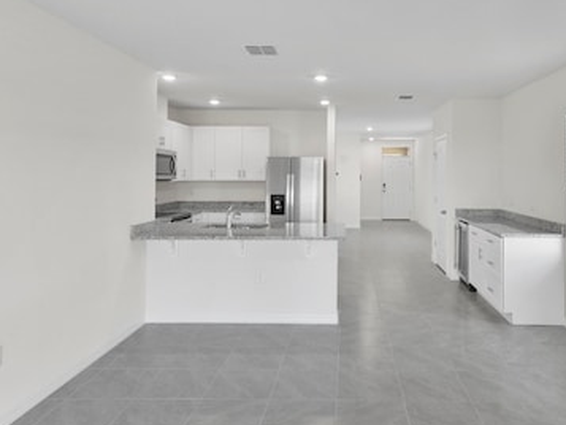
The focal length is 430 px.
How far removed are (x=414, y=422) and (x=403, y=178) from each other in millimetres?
10731

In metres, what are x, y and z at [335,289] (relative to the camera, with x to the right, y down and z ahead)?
(0.56, 0.75, 4.42)

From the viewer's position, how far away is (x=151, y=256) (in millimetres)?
4642

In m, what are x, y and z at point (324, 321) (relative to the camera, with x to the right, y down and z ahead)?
(0.45, 1.06, 4.46)

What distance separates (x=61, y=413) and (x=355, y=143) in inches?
366

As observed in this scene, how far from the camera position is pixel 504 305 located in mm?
4144

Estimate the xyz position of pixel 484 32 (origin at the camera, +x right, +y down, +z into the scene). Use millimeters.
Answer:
(1482, -1322, 2871)

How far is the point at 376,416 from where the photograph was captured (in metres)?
2.74

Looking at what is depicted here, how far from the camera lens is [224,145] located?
671 centimetres

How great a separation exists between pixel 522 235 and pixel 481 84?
1784 mm

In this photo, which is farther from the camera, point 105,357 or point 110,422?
point 105,357

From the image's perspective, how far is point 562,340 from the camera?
3.75 m

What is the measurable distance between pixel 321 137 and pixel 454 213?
8.13 feet

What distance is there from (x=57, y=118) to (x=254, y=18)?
151 cm

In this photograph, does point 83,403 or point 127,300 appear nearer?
point 83,403

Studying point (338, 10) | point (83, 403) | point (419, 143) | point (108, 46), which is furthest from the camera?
point (419, 143)

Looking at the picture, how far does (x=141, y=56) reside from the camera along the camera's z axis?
3.96 m

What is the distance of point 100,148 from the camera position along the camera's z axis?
367 centimetres

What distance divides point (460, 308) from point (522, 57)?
275 centimetres

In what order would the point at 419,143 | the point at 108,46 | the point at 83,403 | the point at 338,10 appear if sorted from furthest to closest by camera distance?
1. the point at 419,143
2. the point at 108,46
3. the point at 83,403
4. the point at 338,10

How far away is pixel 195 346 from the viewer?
158 inches

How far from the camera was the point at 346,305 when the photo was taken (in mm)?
5085
